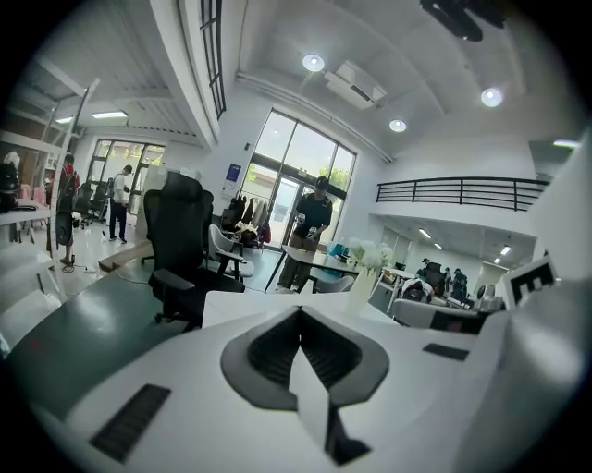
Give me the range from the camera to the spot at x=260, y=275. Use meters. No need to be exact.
2.48
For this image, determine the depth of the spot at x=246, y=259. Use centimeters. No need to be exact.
307
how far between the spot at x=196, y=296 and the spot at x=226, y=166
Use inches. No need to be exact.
142
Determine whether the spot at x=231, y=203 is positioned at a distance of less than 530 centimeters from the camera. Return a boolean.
True
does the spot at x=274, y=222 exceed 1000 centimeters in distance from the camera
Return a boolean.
False
